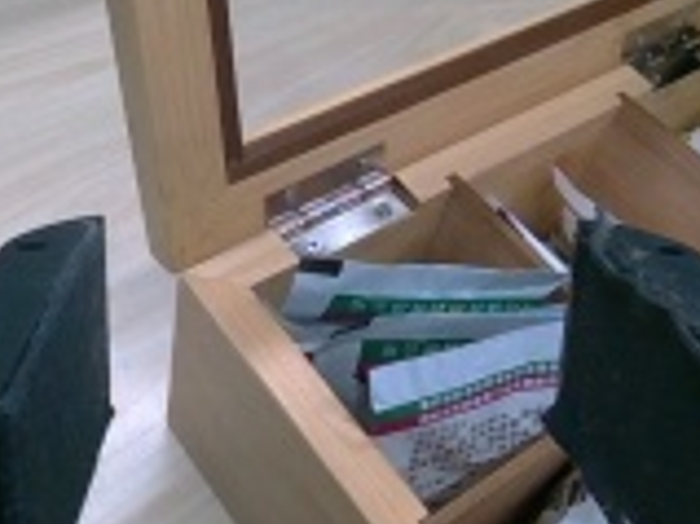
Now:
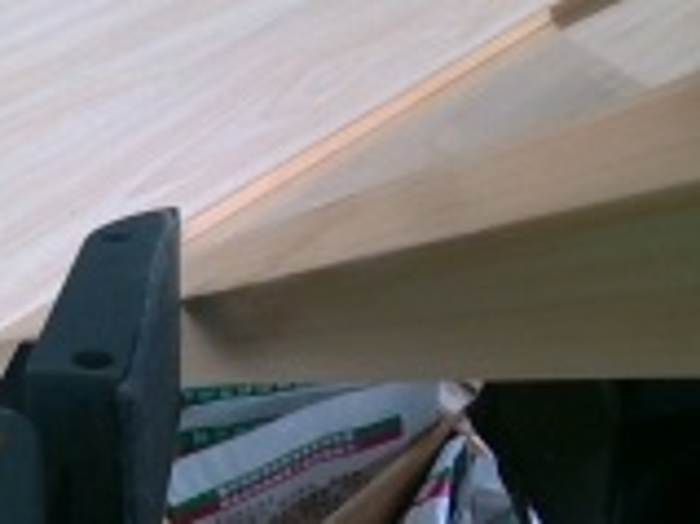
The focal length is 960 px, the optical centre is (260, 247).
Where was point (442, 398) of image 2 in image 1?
hidden
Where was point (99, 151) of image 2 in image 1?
hidden
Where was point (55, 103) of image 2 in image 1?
hidden
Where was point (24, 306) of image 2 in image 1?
hidden
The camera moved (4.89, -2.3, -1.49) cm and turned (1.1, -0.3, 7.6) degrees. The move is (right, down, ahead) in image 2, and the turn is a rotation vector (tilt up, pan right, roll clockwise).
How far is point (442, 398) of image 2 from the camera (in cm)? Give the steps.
In image 1: hidden, so can't triangulate
Depth ≈ 23.9 cm
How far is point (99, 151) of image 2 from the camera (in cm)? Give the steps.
In image 1: hidden, so can't triangulate
Depth ≈ 40.2 cm
